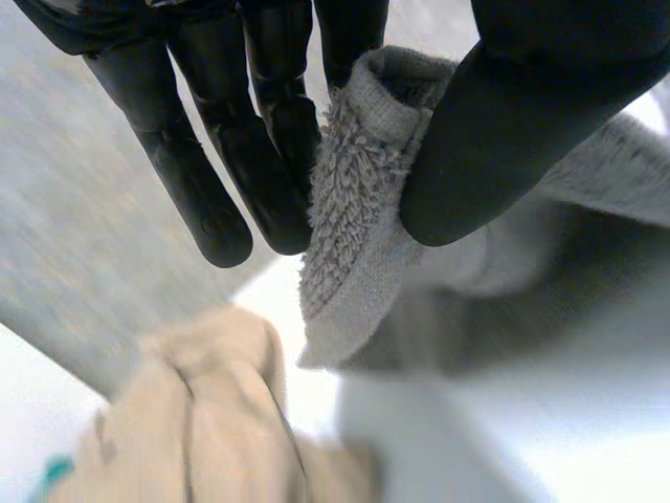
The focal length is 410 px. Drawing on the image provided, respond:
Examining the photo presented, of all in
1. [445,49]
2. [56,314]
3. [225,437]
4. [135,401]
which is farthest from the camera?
[445,49]

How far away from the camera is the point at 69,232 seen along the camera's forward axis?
593mm

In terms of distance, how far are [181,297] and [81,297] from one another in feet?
0.474

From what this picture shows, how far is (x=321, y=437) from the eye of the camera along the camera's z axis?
0.334m

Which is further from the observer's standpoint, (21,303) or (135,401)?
(21,303)

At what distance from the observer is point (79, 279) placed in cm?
61.3

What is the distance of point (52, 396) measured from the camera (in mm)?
554

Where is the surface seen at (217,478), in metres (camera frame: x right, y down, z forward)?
(-0.083, 0.156, 0.284)

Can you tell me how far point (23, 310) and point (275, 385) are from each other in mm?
444

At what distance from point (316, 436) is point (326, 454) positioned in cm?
3.8

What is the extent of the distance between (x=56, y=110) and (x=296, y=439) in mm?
541

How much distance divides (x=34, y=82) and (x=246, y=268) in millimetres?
387

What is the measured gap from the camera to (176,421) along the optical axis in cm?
33.4

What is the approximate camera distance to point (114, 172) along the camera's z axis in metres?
0.594

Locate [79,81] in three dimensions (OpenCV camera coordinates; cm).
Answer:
(-34.8, -23.5, 55.2)

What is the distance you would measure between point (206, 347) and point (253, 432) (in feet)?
0.573

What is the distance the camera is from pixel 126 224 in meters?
0.617

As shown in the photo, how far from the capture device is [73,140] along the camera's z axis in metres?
0.567

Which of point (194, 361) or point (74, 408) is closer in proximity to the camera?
point (194, 361)

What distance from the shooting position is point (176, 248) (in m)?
0.651

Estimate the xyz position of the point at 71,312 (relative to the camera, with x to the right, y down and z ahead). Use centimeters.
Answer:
(-40.3, 8.8, 62.2)

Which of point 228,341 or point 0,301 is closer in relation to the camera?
point 228,341

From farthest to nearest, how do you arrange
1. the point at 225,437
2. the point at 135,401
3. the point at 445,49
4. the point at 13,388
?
the point at 445,49 → the point at 13,388 → the point at 135,401 → the point at 225,437
